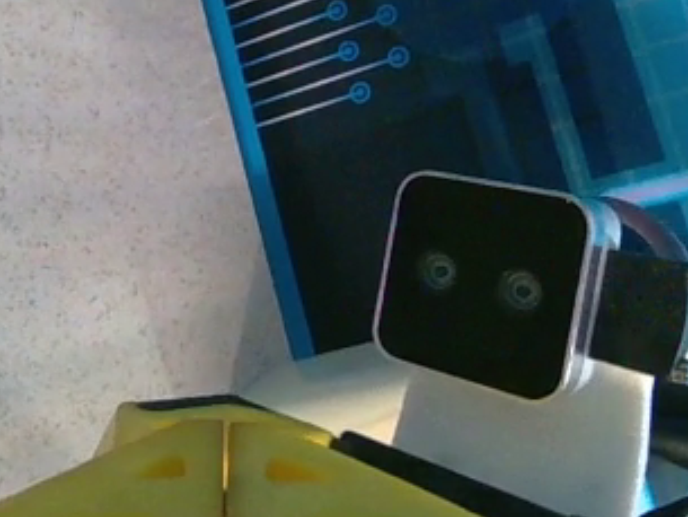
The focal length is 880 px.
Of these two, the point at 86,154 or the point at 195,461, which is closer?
the point at 195,461

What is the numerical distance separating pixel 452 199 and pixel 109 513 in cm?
12.9

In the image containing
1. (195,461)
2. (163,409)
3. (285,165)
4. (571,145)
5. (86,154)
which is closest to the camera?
(195,461)

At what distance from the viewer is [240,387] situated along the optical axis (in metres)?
0.60

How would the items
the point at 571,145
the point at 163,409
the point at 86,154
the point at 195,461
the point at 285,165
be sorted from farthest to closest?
the point at 285,165 → the point at 571,145 → the point at 86,154 → the point at 163,409 → the point at 195,461

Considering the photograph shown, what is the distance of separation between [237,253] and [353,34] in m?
0.22

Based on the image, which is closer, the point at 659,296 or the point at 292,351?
the point at 659,296

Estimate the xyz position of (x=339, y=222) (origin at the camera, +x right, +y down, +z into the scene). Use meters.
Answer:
(-0.005, -0.032, 0.747)

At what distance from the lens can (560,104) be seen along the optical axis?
2.268ft

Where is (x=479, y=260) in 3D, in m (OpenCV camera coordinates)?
(0.027, 0.000, 0.188)

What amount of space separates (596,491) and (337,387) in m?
0.37

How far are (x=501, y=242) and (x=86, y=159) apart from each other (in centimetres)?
35.2

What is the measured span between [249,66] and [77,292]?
36.7 centimetres

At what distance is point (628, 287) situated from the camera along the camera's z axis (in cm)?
18.0

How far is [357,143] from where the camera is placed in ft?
2.42

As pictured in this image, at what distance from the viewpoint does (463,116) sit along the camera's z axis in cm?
71.2

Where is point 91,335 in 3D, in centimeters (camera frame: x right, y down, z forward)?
(-13.2, 4.0, 45.2)

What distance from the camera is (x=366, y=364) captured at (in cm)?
56.2

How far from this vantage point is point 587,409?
0.18 m

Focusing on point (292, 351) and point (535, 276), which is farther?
point (292, 351)

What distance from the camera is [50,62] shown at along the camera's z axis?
1.543 feet

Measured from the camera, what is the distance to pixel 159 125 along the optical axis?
57.4cm

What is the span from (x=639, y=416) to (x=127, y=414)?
0.10m
